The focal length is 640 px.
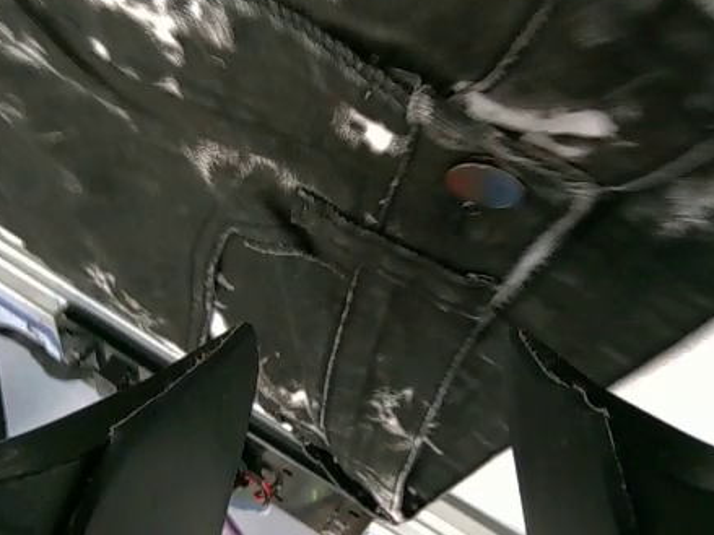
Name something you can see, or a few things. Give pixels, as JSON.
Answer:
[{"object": "waistband", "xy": [535, 116]}]

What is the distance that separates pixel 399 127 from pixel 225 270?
108mm

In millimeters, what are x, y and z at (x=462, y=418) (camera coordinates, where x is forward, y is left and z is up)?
(223, -38, -54)

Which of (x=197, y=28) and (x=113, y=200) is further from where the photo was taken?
(x=113, y=200)

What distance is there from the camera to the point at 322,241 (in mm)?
195

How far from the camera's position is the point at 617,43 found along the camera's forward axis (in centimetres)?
11.0

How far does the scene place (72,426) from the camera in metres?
0.090

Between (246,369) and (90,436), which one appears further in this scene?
(246,369)

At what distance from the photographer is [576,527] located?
0.088 meters

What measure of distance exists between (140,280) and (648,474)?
0.236 metres

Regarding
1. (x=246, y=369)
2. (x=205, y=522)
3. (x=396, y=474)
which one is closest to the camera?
(x=205, y=522)

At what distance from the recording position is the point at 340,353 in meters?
0.228

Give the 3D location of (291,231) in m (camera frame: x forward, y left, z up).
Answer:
(0.198, 0.020, 0.011)

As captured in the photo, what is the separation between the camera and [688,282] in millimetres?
144

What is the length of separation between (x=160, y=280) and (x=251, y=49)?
136mm

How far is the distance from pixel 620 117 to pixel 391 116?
0.168ft

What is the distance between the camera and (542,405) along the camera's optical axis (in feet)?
0.360

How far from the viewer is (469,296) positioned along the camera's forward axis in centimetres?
18.2
